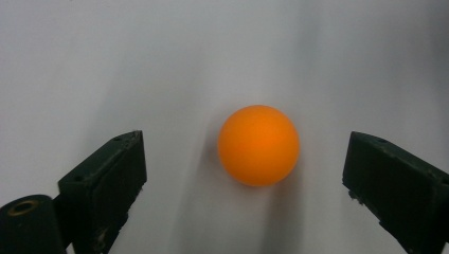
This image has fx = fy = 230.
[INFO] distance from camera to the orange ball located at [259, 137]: 4 inches
